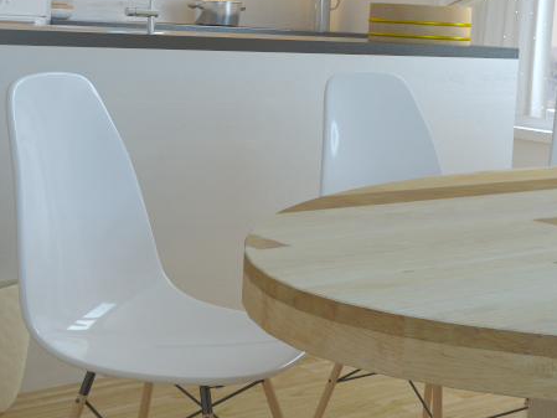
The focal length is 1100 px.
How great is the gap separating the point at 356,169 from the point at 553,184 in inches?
22.8

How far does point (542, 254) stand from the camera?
1.44 metres

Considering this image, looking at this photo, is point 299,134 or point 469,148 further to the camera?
point 469,148

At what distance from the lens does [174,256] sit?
3.18m

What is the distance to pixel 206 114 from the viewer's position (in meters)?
3.17

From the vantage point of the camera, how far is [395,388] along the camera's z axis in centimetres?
313

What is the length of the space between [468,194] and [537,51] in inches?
131

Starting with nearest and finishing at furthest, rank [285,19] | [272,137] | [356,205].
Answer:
[356,205]
[272,137]
[285,19]

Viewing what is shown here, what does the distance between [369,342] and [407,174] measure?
1.53 m

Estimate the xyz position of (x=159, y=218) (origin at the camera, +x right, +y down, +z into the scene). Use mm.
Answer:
(-335, 26, 3130)

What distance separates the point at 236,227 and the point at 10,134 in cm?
156

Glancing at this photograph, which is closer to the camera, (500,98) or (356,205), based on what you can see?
(356,205)

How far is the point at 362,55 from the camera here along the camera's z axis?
3.49 m

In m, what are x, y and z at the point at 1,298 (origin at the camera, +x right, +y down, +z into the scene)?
(-0.67, 0.21, 2.74)

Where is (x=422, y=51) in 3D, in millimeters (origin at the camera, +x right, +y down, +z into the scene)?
(484, -528, 3647)

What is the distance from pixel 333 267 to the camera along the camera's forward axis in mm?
1312

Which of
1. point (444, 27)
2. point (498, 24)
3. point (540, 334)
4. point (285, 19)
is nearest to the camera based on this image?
point (540, 334)

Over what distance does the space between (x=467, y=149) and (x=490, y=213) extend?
2163mm

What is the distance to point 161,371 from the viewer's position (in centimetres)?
174

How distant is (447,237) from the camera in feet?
5.00

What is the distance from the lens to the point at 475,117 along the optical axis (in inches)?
152

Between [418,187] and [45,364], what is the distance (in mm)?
1419

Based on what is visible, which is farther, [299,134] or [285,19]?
[285,19]
